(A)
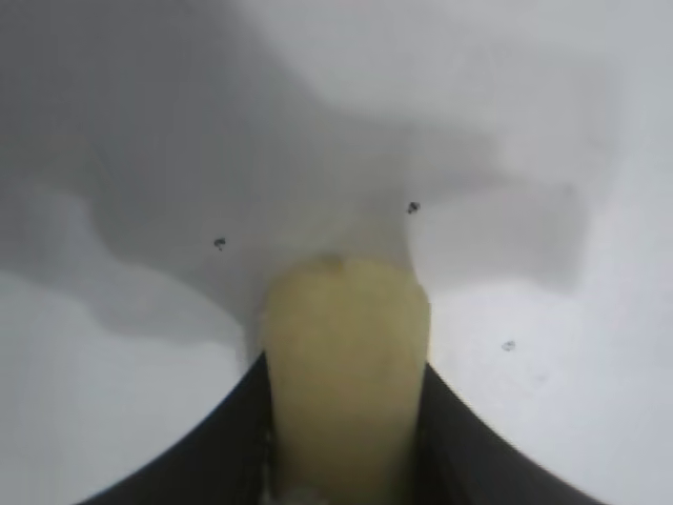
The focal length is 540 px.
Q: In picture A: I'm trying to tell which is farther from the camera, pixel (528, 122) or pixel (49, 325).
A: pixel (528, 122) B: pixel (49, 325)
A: B
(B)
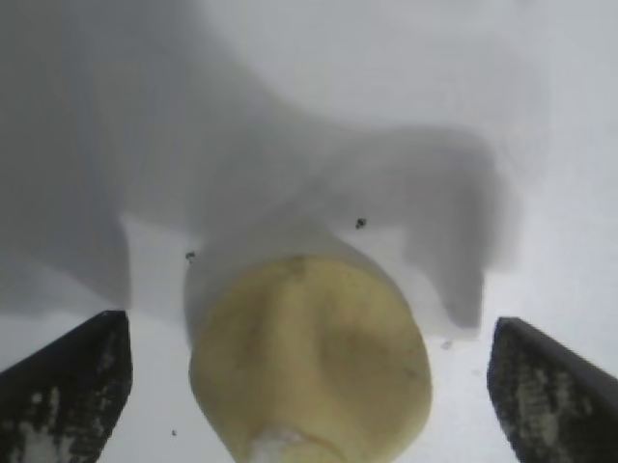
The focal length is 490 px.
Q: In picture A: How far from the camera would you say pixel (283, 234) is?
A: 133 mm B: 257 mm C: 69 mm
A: A
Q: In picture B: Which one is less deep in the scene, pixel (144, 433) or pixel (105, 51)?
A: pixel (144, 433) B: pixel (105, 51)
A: B
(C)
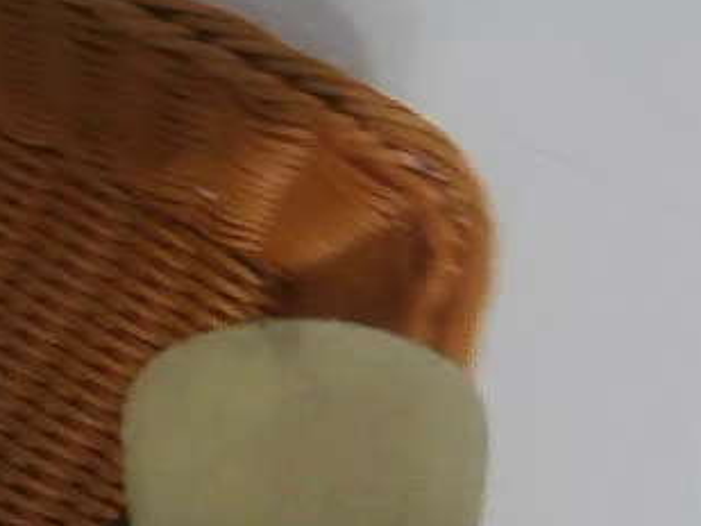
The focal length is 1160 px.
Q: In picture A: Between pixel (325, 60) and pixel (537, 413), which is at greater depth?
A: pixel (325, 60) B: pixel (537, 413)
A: B
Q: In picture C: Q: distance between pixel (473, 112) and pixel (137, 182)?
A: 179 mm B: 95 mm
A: B
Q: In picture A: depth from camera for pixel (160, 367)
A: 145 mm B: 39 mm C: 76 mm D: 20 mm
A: A
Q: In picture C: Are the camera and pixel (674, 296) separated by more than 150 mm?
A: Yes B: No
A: A
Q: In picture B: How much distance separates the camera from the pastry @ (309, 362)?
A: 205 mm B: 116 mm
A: B
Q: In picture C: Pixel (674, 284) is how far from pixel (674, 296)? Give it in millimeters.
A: 3 mm
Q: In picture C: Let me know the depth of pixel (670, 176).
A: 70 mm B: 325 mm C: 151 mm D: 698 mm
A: B
